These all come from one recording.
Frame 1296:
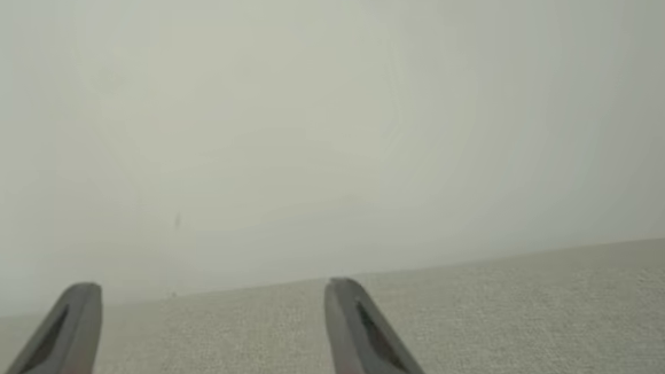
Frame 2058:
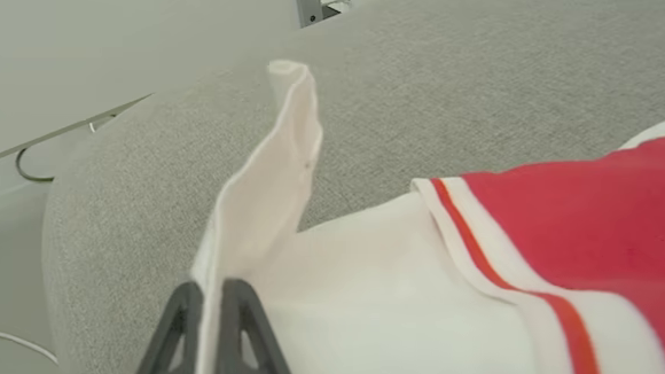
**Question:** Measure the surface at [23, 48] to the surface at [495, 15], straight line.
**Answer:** ~80.4 cm.

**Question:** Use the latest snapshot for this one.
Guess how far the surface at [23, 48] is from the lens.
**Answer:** ~89.3 cm.

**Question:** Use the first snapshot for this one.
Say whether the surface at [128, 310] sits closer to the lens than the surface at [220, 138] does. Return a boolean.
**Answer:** True

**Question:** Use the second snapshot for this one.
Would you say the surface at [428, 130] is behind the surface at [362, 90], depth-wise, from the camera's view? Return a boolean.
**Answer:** False

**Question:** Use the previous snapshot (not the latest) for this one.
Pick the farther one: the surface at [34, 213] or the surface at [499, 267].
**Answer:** The surface at [34, 213].

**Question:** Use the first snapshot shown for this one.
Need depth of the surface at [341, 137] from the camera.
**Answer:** ~56.6 cm.

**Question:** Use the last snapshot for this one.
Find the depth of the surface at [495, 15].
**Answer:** ~37.5 cm.

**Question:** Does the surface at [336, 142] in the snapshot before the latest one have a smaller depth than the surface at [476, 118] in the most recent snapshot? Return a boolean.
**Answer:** False

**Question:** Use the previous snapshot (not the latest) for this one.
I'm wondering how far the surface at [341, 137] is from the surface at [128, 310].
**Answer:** ~26.3 cm.

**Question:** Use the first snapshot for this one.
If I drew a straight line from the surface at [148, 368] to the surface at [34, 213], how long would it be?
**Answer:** ~33.4 cm.

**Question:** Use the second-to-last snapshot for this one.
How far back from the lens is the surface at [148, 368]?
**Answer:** ~33.5 cm.

